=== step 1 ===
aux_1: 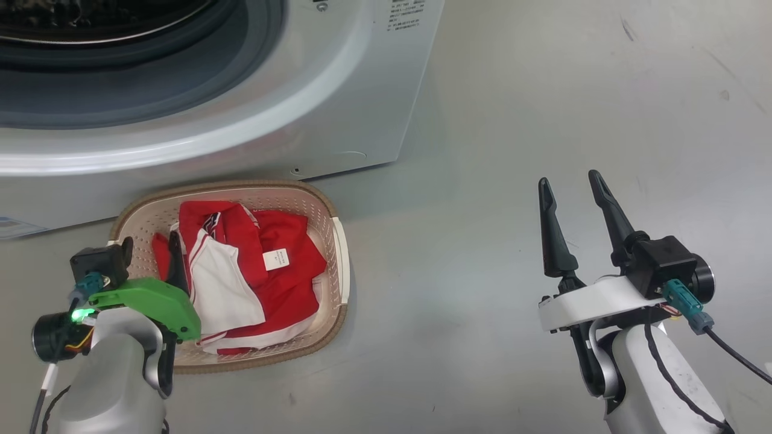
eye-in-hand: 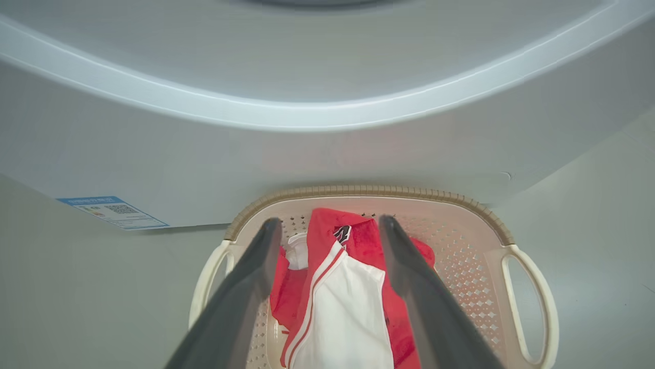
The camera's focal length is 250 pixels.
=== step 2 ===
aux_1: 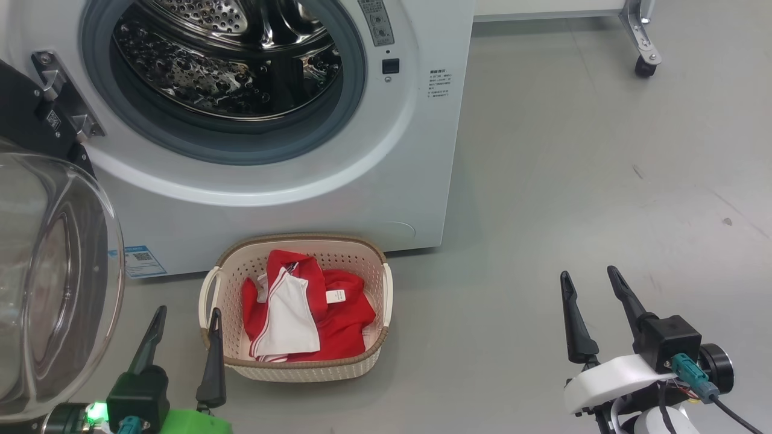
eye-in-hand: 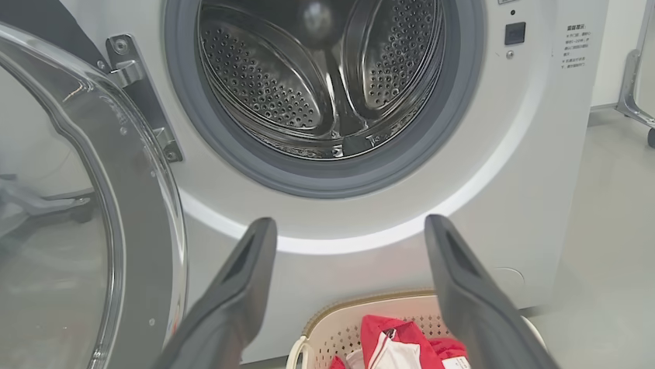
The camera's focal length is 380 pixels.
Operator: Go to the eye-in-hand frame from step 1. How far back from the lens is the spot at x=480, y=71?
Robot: 0.168 metres
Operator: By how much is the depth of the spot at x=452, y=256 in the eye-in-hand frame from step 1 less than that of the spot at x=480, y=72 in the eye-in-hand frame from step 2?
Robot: 0.153 metres
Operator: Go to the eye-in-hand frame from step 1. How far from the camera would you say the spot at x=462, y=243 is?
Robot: 0.247 metres
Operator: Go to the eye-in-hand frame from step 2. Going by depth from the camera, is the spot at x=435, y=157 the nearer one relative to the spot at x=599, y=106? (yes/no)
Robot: Yes
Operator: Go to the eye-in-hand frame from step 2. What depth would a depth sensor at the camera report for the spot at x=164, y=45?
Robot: 0.387 metres
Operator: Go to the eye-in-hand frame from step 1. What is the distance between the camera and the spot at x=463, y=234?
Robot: 0.245 metres
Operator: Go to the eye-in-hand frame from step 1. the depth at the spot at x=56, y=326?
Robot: 0.267 metres
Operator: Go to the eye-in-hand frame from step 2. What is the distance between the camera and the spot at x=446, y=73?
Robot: 0.422 metres
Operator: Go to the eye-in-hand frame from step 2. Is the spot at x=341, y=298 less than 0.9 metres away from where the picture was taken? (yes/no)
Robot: Yes
